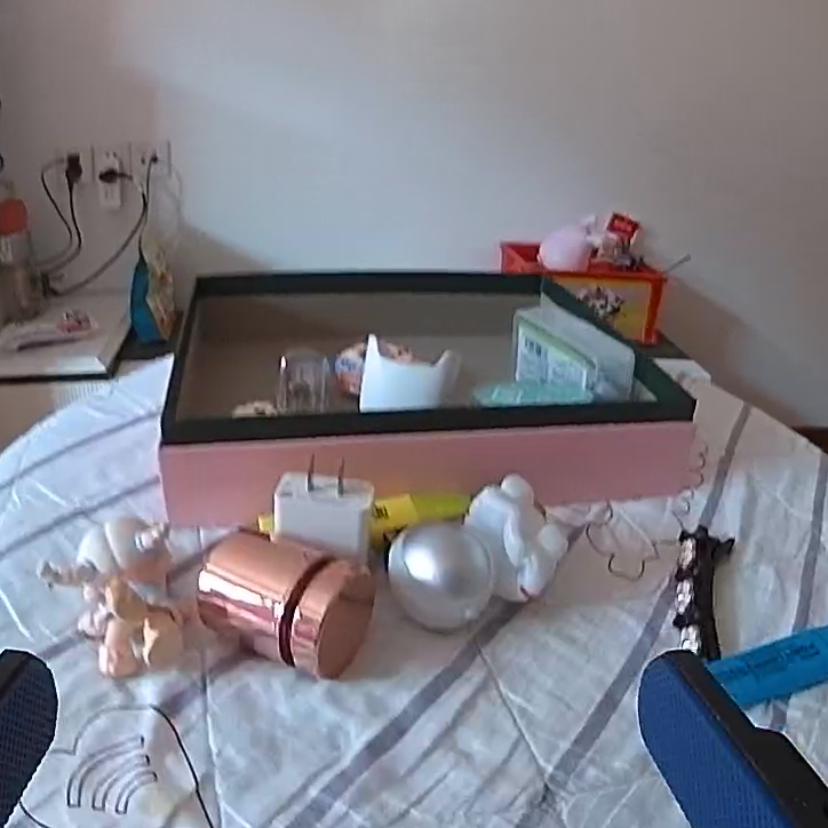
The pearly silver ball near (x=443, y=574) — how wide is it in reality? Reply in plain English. The span of the pearly silver ball near (x=443, y=574) from edge to edge is 1.7 in.
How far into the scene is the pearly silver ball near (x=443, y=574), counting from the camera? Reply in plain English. The z-distance from the camera to the pearly silver ball near (x=443, y=574) is 10.7 in.
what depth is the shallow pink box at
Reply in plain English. The estimated depth of the shallow pink box from the camera is 13.9 in.
